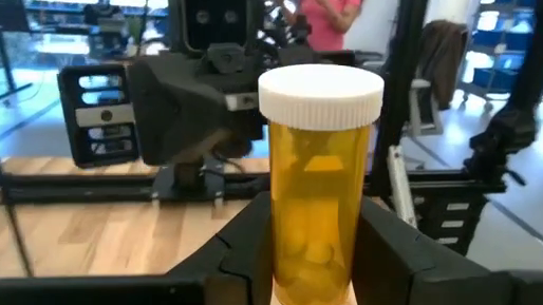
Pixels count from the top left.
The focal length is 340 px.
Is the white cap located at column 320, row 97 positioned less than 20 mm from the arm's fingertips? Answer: no
